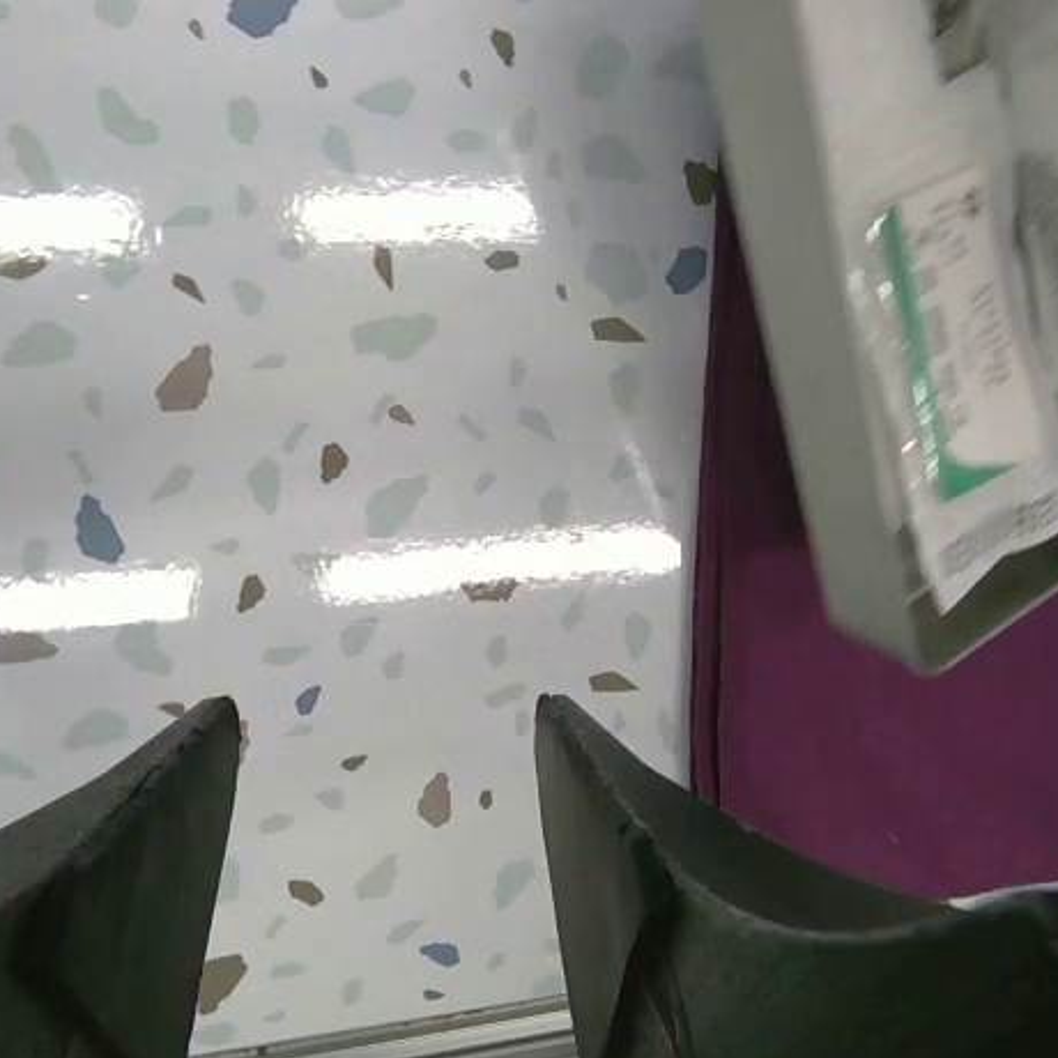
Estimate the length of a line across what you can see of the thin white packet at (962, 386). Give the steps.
True span ≈ 12.2 cm
Edge pixels: (903, 111), (999, 559)
Span in pixels = √((999 − 903)² + (559 − 111)²) = 458 px
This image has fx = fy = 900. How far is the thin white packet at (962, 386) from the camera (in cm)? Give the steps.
Depth = focal length × true span ÷ span in pixels = 900 × 12.2 ÷ 458 = 24.0 cm
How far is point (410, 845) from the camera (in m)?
0.314
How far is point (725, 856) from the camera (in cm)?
8.3
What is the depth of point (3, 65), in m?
0.234
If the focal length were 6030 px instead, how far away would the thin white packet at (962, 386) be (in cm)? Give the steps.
Depth = focal length × true span ÷ span in pixels = 6030 × 12.2 ÷ 458 = 160.6 cm
